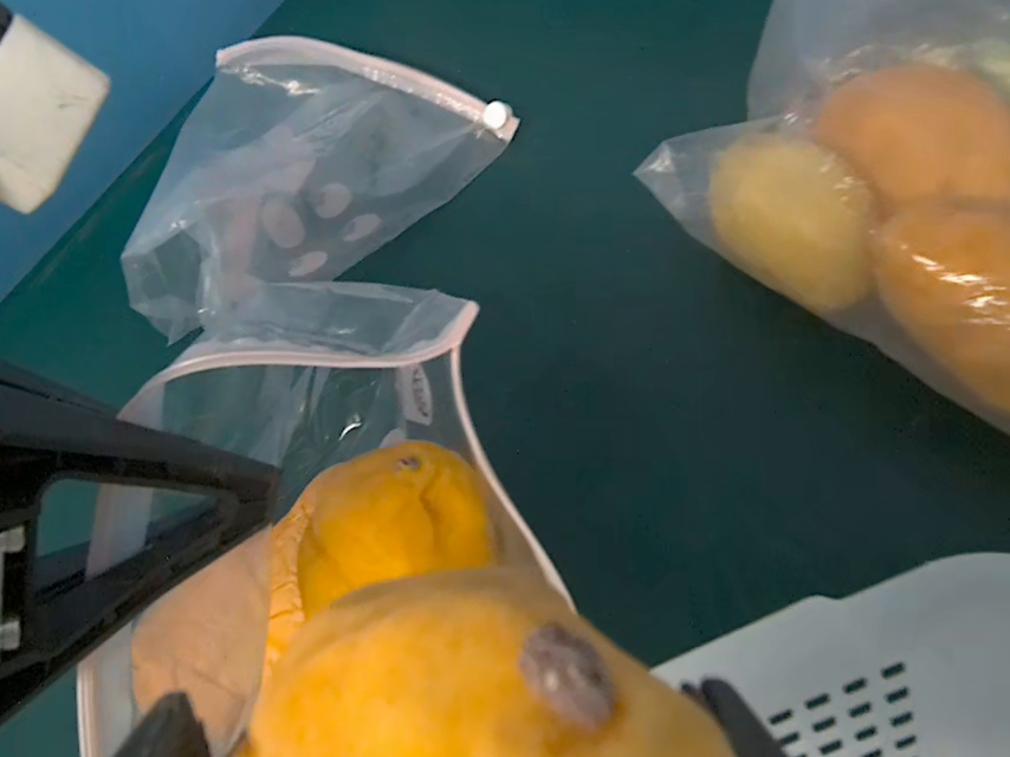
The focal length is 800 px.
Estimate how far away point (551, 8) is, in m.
0.56
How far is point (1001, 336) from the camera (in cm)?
27.5
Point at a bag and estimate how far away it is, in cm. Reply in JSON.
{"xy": [325, 144], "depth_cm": 49.8}
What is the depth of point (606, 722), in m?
0.07
